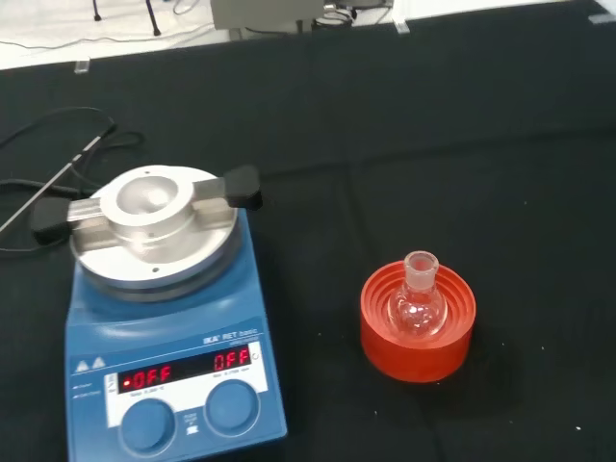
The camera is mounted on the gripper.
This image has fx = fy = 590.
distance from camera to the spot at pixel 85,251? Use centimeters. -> 49.4 centimeters.
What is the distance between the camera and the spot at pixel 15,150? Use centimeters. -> 75.2 centimeters.
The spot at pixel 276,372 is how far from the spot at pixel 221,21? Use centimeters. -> 210.2 centimeters.
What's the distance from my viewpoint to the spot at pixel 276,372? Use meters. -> 0.505 meters.
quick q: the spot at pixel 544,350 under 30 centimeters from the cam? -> No.
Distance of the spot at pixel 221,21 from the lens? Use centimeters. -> 234.8 centimeters.
